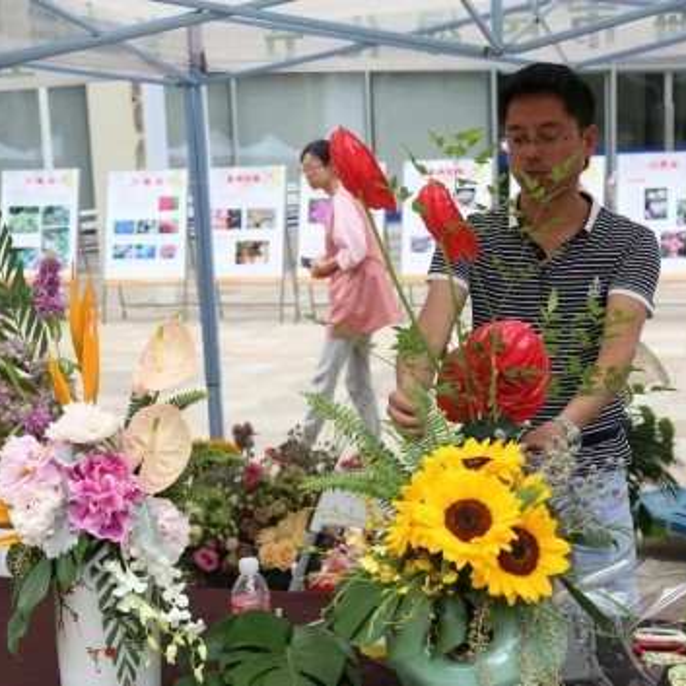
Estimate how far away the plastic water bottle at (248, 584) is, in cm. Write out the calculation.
Endpoints: (250, 555), (250, 610)
Real size ≈ 8.3 cm
Size in the image = 610 − 555 = 55 px
Focal length ≈ 1210 px
Depth = focal length × real size / size in the image = 1210 × 8.3 / 55 = 182.6 cm
